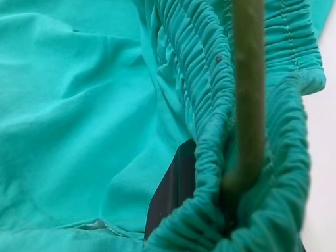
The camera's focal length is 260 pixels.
Prompt: Which is nearer to the camera, would you say: the spot at pixel (x=30, y=50) or the spot at pixel (x=78, y=172)?
Response: Looks like the spot at pixel (x=78, y=172).

Prompt: So how far away from us is the spot at pixel (x=49, y=239) in this picture?
Response: The depth is 11.6cm.

Prompt: What is the depth value of the spot at pixel (x=40, y=166)?
Response: That's 13.1cm.

Prompt: distance from camera to the spot at pixel (x=95, y=113)?
Response: Close to 13.8cm.

Prompt: How far away does the spot at pixel (x=65, y=36) sit from the point where this was shot?
Response: Looks like 15.6cm.

Prompt: Could you work out the distance between the spot at pixel (x=78, y=172) and the spot at pixel (x=49, y=239)?
Response: 3.0cm

